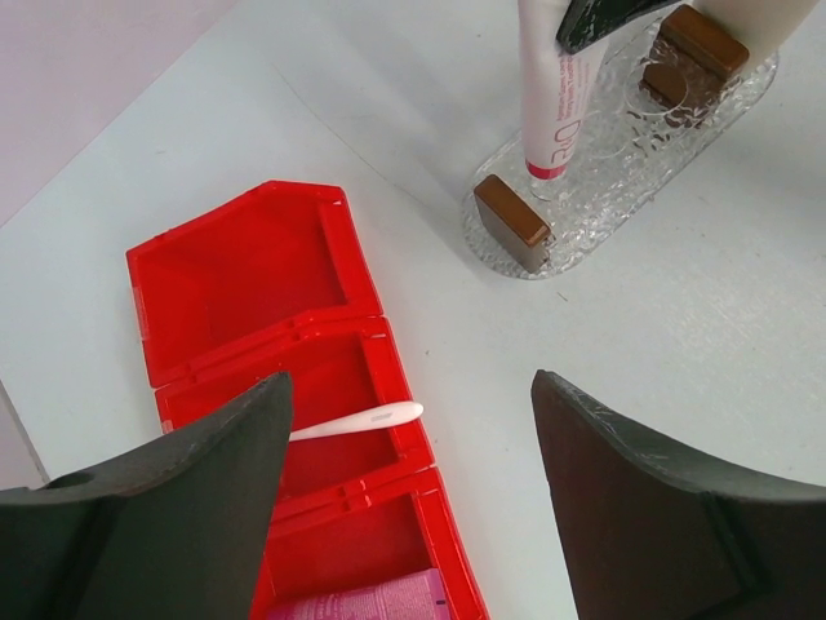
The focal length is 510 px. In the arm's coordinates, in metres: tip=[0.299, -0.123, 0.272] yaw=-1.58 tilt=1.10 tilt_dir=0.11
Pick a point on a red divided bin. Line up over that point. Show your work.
Red divided bin: pixel (256, 289)
Going straight down, the gripper lands at: (495, 401)
Offset right in the image ≈ -0.212 m
Offset up in the image ≈ 0.103 m
Image right, in the arm's axes = (cos(yaw), sin(yaw)) = (cos(-1.58), sin(-1.58)) = (-0.009, -1.000)
Image up, in the arm's axes = (-sin(yaw), cos(yaw)) = (1.000, -0.009)
Move = offset right × image right + offset up × image up = -0.212 × (-0.009, -1.000) + 0.103 × (1.000, -0.009) = (0.105, 0.211) m
New position = tip + move = (0.299, -0.123) + (0.105, 0.211) = (0.404, 0.088) m
Distance to move = √(0.105² + 0.211²) = 0.236 m
Lined up before the move (within 0.02 m)? 0.236 ≥ 0.02, so no
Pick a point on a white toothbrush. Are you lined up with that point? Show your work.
White toothbrush: pixel (394, 413)
Going straight down, the gripper lands at: (495, 401)
Offset right in the image ≈ -0.067 m
Offset up in the image ≈ -0.010 m
Image right, in the arm's axes = (cos(yaw), sin(yaw)) = (cos(-1.58), sin(-1.58)) = (-0.009, -1.000)
Image up, in the arm's axes = (-sin(yaw), cos(yaw)) = (1.000, -0.009)
Move = offset right × image right + offset up × image up = -0.067 × (-0.009, -1.000) + (-0.010) × (1.000, -0.009) = (-0.009, 0.067) m
New position = tip + move = (0.299, -0.123) + (-0.009, 0.067) = (0.290, -0.056) m
Distance to move = √((-0.009)² + 0.067²) = 0.068 m
Lined up (within 0.02 m)? 0.068 ≥ 0.02, so no
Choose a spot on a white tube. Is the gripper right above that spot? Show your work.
White tube: pixel (558, 78)
Going straight down, the gripper lands at: (495, 401)
Offset right in the image ≈ 0.053 m
Offset up in the image ≈ 0.135 m
Image right, in the arm's axes = (cos(yaw), sin(yaw)) = (cos(-1.58), sin(-1.58)) = (-0.009, -1.000)
Image up, in the arm's axes = (-sin(yaw), cos(yaw)) = (1.000, -0.009)
Move = offset right × image right + offset up × image up = 0.053 × (-0.009, -1.000) + 0.135 × (1.000, -0.009) = (0.135, -0.054) m
New position = tip + move = (0.299, -0.123) + (0.135, -0.054) = (0.434, -0.177) m
Distance to move = √(0.135² + (-0.054)²) = 0.145 m
Lined up (within 0.02 m)? 0.145 ≥ 0.02, so no
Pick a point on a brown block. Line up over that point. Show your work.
Brown block: pixel (511, 222)
Going straight down, the gripper lands at: (495, 401)
Offset right in the image ≈ 0.024 m
Offset up in the image ≈ 0.114 m
Image right, in the arm's axes = (cos(yaw), sin(yaw)) = (cos(-1.58), sin(-1.58)) = (-0.009, -1.000)
Image up, in the arm's axes = (-sin(yaw), cos(yaw)) = (1.000, -0.009)
Move = offset right × image right + offset up × image up = 0.024 × (-0.009, -1.000) + 0.114 × (1.000, -0.009) = (0.114, -0.025) m
New position = tip + move = (0.299, -0.123) + (0.114, -0.025) = (0.413, -0.148) m
Distance to move = √(0.114² + (-0.025)²) = 0.117 m
Lined up before the move (within 0.02 m)? 0.117 ≥ 0.02, so no
